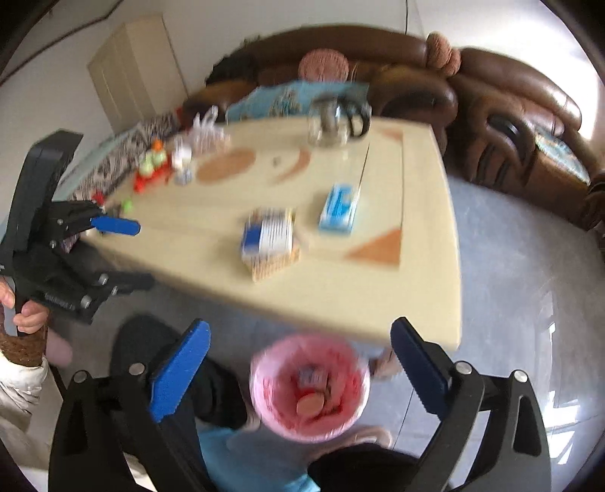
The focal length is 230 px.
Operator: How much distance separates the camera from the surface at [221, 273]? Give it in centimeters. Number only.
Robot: 41.4
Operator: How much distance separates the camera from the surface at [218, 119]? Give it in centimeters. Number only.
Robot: 137.1
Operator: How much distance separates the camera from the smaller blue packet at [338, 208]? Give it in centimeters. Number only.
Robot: 43.5
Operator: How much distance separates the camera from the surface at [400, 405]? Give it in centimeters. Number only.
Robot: 57.3
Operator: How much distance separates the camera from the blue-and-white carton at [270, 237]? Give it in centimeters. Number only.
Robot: 38.9
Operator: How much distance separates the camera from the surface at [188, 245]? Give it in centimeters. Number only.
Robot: 47.7
